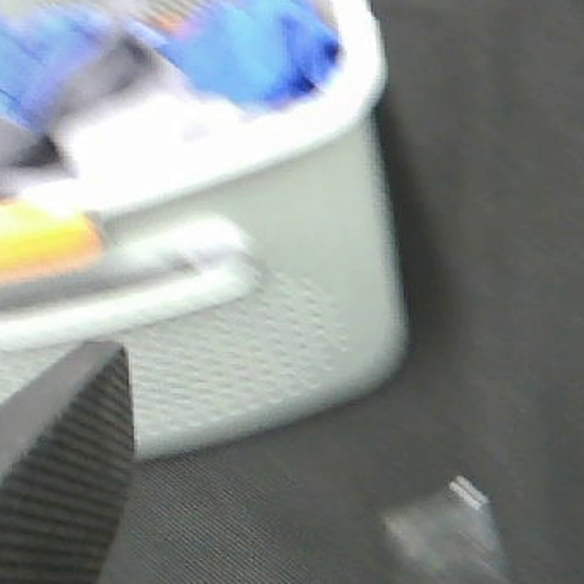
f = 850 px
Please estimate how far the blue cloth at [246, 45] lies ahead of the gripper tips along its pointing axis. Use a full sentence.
Counting only the direction the gripper points, the blue cloth at [246, 45] is ahead of the jaw tips by 42.5 cm.
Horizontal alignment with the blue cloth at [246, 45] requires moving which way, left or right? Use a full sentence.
Relative to the end effector, the blue cloth at [246, 45] falls on the left.
